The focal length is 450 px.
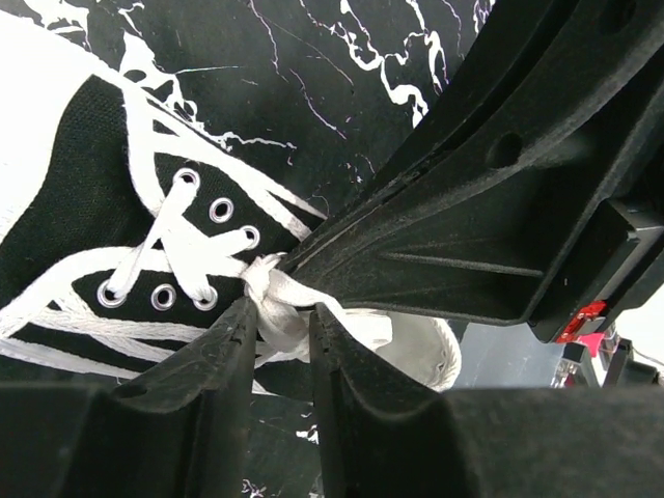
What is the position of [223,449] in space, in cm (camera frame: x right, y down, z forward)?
(-2.2, 4.0, 8.7)

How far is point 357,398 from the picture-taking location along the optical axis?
0.069m

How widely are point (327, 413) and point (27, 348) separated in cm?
9.0

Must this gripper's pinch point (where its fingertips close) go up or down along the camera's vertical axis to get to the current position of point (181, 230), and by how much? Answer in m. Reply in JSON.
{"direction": "up", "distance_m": 0.025}

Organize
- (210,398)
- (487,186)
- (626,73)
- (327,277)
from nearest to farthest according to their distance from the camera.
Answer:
1. (210,398)
2. (626,73)
3. (487,186)
4. (327,277)

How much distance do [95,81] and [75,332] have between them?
0.072m

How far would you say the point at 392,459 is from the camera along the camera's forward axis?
50mm

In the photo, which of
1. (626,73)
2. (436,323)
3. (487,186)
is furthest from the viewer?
(436,323)

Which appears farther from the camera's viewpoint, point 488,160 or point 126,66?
point 126,66

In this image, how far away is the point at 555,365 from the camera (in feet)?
2.383

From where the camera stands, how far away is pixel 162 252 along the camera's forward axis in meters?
0.132

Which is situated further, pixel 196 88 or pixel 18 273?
pixel 196 88

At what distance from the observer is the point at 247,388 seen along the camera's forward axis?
13.5 cm

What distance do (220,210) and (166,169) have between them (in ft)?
0.070

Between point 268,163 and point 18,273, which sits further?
point 268,163

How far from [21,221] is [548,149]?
131 millimetres

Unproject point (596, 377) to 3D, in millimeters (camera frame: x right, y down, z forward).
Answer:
(490, 240, 880)

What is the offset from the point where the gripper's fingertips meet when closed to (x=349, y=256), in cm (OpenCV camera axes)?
(2.2, -1.7, -1.2)

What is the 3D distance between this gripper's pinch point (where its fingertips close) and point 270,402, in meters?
0.127

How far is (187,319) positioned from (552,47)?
123 mm

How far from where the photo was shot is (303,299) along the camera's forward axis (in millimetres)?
144

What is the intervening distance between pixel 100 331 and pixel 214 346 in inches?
2.09

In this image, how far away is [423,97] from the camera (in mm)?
310

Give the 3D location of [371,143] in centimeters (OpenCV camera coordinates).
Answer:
(2.4, -6.4, 27.8)

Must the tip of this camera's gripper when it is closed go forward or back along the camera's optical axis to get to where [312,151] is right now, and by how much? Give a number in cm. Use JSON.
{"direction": "forward", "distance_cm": 9.3}

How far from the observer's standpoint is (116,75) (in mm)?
126

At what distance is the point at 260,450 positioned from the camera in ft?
0.839
